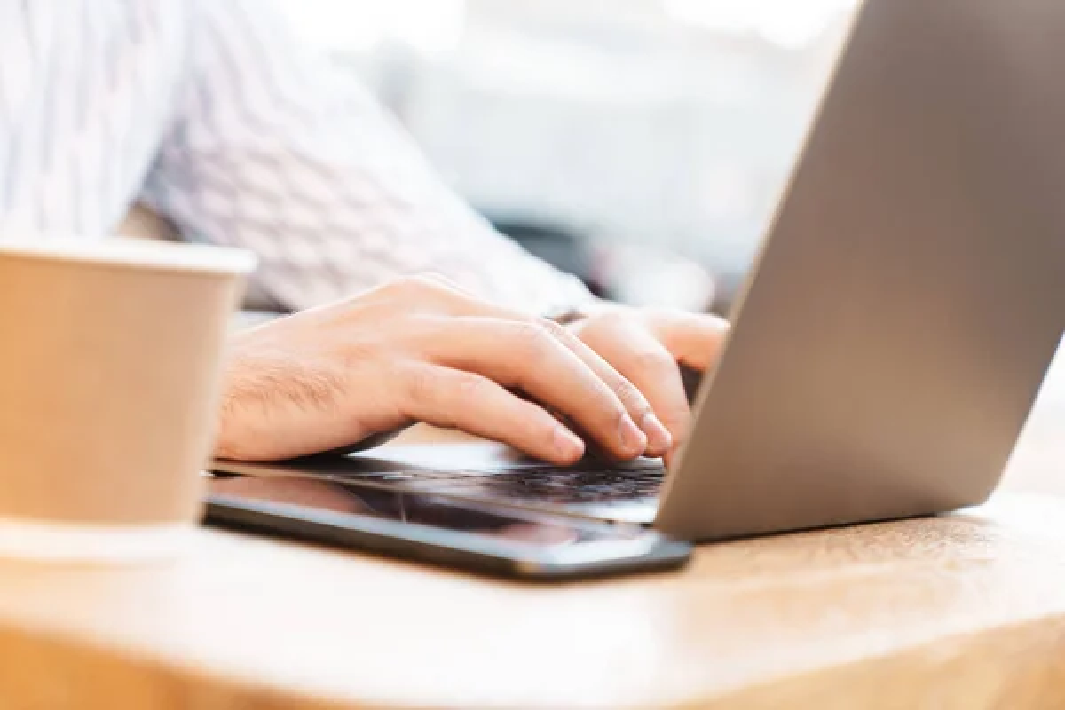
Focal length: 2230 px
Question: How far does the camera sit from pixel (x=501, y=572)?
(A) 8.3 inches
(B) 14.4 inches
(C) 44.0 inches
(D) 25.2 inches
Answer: (D)

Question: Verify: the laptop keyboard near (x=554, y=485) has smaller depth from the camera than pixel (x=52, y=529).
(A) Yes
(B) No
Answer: (B)

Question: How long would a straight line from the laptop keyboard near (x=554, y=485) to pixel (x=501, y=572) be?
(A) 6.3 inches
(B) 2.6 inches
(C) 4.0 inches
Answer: (A)

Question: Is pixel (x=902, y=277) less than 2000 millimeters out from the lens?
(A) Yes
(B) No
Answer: (A)

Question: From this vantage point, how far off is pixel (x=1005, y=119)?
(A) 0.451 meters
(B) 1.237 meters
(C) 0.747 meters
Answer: (C)

